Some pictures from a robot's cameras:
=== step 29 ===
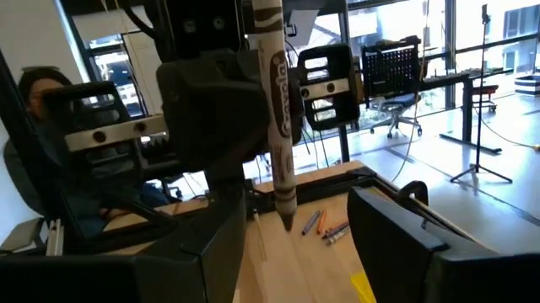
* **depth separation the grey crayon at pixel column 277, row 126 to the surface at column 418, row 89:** 2.21 metres
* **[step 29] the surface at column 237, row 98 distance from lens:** 0.10 metres
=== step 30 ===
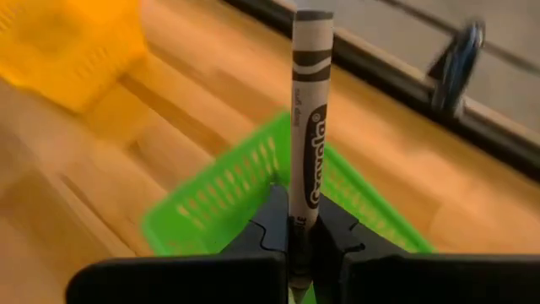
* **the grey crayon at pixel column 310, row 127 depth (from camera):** 0.07 metres
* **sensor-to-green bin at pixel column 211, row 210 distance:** 0.19 metres
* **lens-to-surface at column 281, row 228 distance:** 0.07 metres
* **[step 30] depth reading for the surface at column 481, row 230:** 0.20 metres
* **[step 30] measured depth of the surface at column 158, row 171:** 0.22 metres
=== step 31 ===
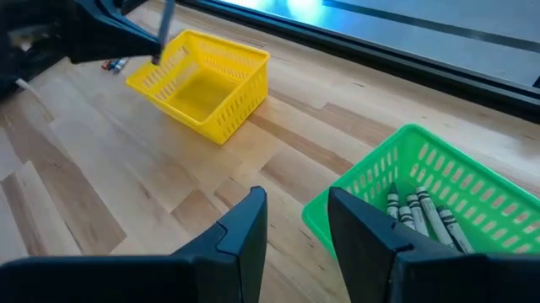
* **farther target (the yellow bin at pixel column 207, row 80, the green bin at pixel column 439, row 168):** the yellow bin
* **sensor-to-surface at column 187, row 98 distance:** 0.37 metres
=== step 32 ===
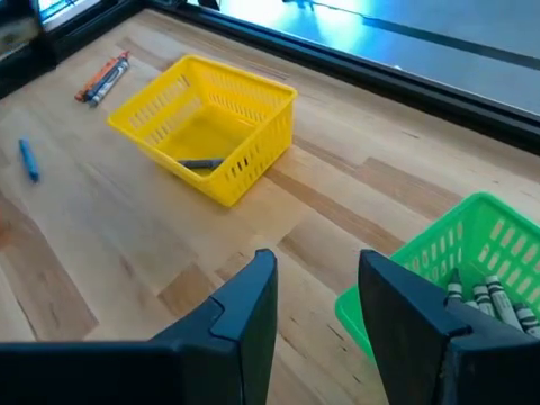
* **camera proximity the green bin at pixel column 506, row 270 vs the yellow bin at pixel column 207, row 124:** the green bin
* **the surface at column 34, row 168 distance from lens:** 0.43 metres
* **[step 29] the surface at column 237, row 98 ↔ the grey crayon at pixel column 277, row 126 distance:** 0.02 metres
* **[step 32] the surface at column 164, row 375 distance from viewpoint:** 0.04 metres
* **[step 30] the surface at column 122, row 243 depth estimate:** 0.20 metres
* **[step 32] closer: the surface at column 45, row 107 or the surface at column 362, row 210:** the surface at column 362, row 210
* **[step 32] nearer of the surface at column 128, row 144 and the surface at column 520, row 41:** the surface at column 128, row 144
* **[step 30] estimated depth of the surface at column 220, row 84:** 0.26 metres
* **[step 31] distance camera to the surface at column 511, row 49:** 1.37 metres
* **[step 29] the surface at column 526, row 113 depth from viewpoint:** 3.40 metres
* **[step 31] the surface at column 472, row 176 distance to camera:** 0.18 metres
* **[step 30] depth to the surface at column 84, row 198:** 0.21 metres
